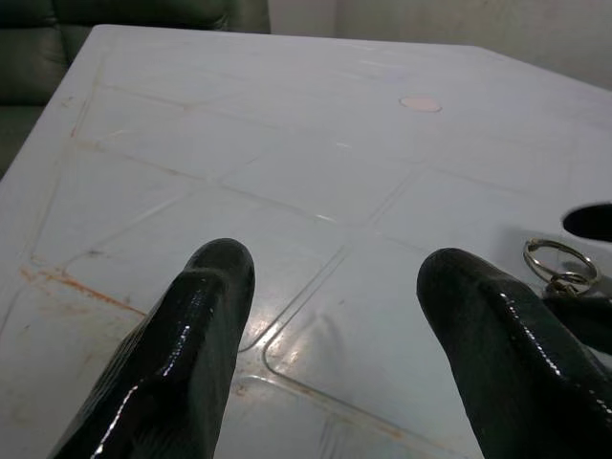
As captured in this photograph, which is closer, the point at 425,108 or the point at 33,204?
the point at 33,204

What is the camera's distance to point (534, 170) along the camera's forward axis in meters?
0.323

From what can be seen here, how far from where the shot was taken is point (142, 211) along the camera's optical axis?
9.04 inches

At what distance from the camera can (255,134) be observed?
33.4 centimetres

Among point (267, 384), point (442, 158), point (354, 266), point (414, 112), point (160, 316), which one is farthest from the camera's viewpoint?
point (414, 112)

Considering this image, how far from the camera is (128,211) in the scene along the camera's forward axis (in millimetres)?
228

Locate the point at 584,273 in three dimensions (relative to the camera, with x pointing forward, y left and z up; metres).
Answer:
(0.219, -0.154, -0.026)

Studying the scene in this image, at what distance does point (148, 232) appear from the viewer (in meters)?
0.214

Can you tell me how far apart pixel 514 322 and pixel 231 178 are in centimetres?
22.8

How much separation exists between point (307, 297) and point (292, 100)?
0.940ft

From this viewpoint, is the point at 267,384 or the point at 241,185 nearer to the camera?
the point at 267,384

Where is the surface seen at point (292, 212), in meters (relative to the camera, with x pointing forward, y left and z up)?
(0.241, 0.011, 0.009)

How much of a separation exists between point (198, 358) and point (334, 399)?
3.74 inches

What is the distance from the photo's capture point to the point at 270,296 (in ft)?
0.600

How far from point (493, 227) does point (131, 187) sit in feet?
0.761

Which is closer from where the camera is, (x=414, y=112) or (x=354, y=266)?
(x=354, y=266)

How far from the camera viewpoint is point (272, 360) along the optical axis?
0.506 ft

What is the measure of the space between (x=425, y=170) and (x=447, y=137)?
0.286 ft

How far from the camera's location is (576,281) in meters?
0.212

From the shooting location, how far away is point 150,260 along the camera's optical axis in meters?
0.196

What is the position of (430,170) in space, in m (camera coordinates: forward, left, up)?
(0.304, -0.094, 0.044)

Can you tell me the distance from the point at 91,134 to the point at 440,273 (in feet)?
1.026

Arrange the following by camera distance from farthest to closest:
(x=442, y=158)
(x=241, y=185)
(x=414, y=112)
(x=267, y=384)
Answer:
(x=414, y=112), (x=442, y=158), (x=241, y=185), (x=267, y=384)
